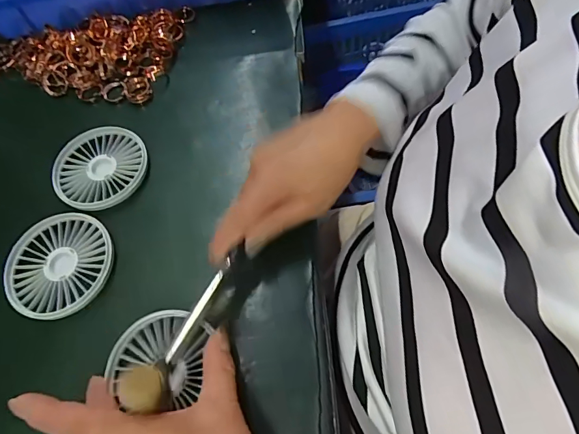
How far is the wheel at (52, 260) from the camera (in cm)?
34.8
